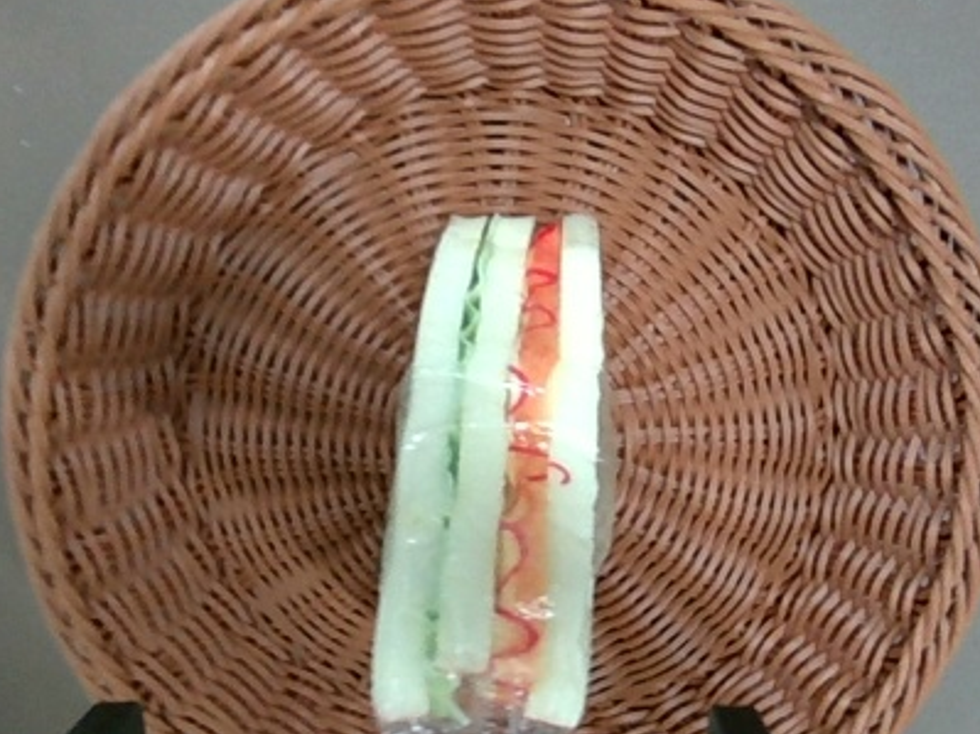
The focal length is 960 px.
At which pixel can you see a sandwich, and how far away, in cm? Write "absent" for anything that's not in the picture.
(494, 502), 23 cm
